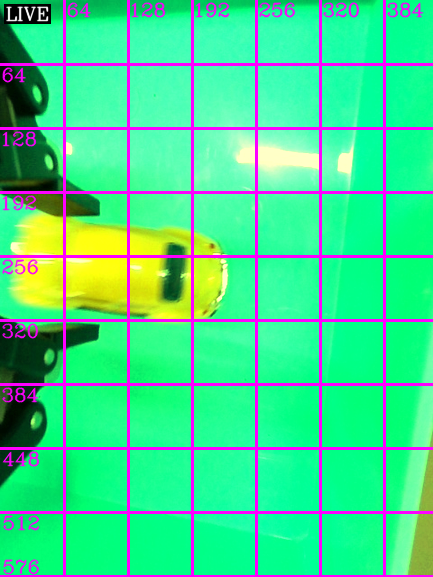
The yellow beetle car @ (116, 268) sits 148 millimetres from the camera.
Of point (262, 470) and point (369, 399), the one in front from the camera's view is point (369, 399).
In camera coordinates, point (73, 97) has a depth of 196 millimetres.
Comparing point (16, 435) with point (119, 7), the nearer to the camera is point (16, 435).
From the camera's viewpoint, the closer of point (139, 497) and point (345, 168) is point (345, 168).
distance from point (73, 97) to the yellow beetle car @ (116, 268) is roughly 118 millimetres
